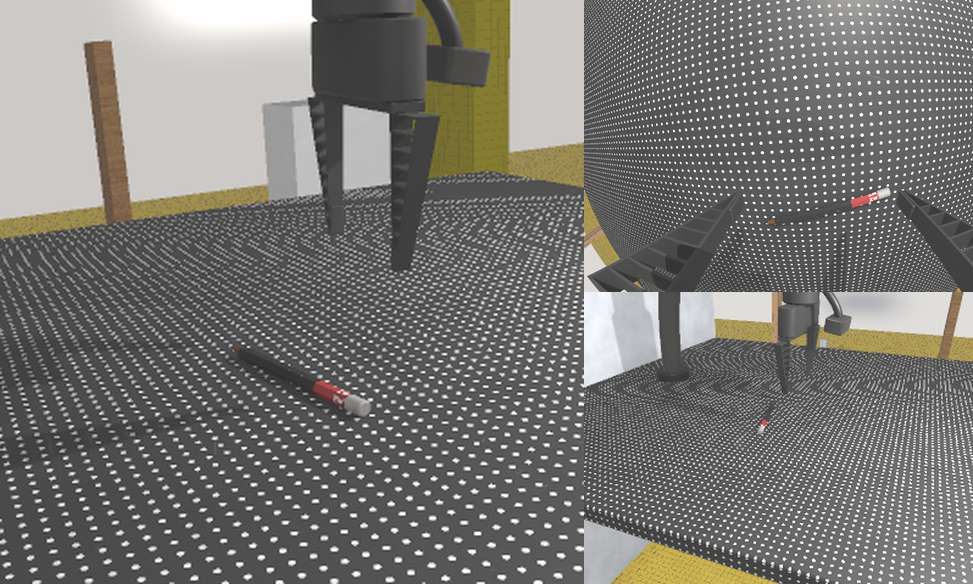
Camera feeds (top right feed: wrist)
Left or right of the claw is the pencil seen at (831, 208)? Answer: Right.
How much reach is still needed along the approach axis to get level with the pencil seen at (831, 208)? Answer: 7.4 cm.
